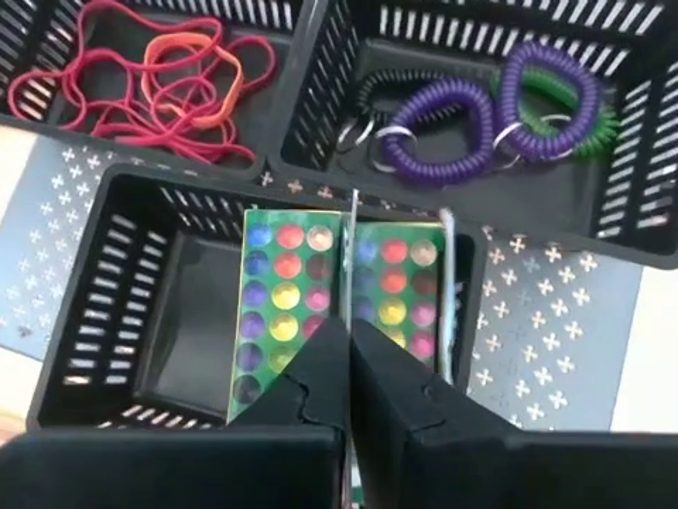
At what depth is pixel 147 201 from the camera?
20.0cm

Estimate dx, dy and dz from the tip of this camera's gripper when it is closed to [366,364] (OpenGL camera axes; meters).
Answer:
(0.002, 0.000, 0.027)

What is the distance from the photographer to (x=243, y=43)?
0.810 feet

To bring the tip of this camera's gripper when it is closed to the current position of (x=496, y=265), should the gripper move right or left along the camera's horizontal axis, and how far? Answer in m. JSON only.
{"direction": "right", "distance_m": 0.070}

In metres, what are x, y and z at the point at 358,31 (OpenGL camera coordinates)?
(0.009, 0.111, -0.230)

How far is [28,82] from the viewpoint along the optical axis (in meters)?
0.23

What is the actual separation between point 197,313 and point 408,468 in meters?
0.18

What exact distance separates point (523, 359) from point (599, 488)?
0.608 ft

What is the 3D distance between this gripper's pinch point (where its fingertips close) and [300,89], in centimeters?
11.6

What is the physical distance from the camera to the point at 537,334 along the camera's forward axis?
0.696 ft

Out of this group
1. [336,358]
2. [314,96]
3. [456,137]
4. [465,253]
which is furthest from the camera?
[456,137]

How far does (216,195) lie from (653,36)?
0.20 meters

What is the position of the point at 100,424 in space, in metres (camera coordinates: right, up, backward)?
(-0.098, -0.070, -0.180)

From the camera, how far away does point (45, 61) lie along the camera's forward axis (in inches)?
9.20

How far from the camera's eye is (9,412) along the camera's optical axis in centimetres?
35.1

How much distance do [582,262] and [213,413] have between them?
0.19m

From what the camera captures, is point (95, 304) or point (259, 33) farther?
point (259, 33)

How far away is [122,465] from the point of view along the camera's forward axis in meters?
0.04

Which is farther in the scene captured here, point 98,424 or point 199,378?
point 199,378

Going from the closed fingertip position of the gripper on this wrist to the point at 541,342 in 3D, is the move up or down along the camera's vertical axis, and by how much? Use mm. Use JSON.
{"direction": "down", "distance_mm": 20}

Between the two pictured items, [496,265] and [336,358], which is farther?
[496,265]

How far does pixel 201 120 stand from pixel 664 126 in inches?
8.03

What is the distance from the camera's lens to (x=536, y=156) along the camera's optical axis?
21.3 centimetres

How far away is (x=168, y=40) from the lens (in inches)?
9.54

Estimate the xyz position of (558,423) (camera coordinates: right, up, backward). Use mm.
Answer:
(95, -74, -204)

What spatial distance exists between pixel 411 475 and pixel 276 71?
0.23 meters

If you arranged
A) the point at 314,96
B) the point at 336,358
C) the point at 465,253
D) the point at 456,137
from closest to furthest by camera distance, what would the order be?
the point at 336,358 → the point at 465,253 → the point at 314,96 → the point at 456,137
